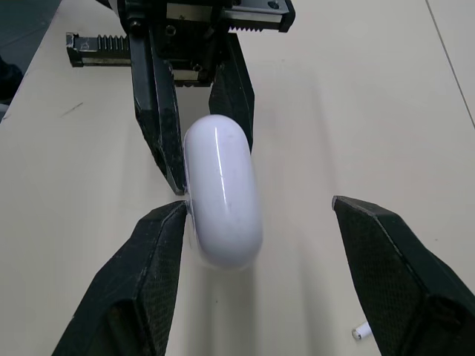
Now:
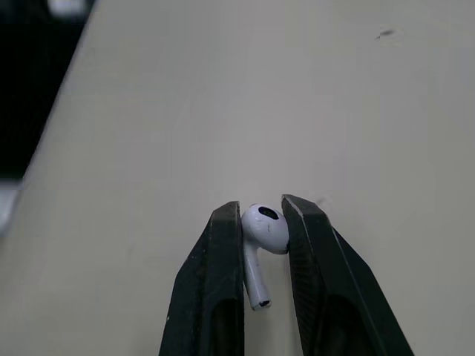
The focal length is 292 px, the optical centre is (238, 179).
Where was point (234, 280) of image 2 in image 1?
on the gripper
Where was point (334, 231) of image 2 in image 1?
on the gripper
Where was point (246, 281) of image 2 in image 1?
on the gripper
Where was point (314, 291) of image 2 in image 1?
on the gripper
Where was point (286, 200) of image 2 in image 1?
on the gripper
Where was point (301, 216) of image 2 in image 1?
on the gripper
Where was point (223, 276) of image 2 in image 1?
on the gripper
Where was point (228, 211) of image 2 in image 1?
on the gripper
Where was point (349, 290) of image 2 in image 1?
on the gripper
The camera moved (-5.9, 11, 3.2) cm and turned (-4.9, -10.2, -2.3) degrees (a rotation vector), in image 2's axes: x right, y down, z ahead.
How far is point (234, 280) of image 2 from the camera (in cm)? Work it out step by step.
Match in image 1: it moves with the camera, so can't triangulate
Depth by eye ≈ 6.3 cm
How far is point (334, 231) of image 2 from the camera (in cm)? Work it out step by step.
Match in image 1: it moves with the camera, so can't triangulate
Depth by eye ≈ 7.4 cm
